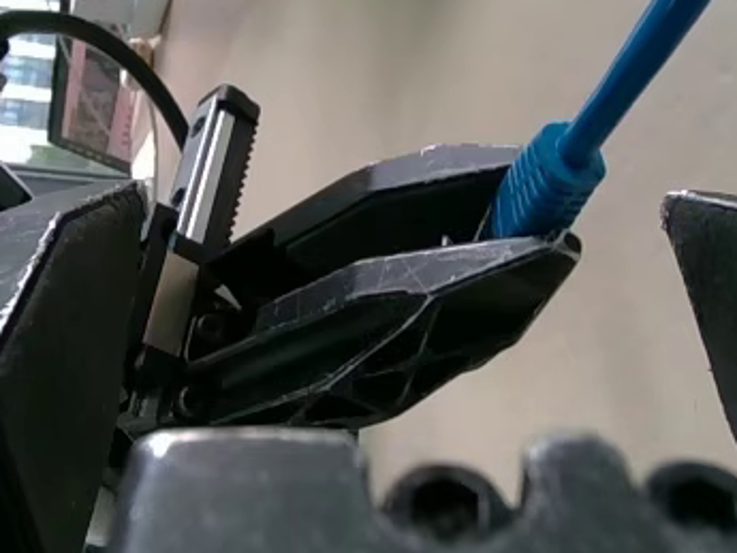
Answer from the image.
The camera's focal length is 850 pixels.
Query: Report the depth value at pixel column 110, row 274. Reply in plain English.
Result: Roughly 0.088 metres from the viewpoint.
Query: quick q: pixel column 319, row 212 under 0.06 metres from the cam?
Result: no
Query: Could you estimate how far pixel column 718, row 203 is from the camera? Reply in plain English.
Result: Maybe 0.093 metres.
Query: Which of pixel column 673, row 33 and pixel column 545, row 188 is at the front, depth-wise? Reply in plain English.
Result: Should be pixel column 673, row 33.
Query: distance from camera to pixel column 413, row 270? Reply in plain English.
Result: The depth is 0.115 metres.
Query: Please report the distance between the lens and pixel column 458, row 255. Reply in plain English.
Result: It's roughly 0.113 metres from the lens.
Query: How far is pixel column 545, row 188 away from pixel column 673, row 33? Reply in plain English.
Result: 0.030 metres
